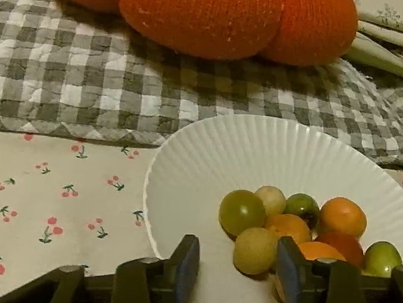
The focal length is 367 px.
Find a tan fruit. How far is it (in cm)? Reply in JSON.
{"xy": [255, 250], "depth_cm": 19.8}
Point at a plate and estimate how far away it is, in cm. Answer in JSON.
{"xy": [292, 147], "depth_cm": 29.6}
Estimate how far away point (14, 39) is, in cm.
23.8
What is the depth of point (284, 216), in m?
0.23
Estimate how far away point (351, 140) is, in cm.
34.7
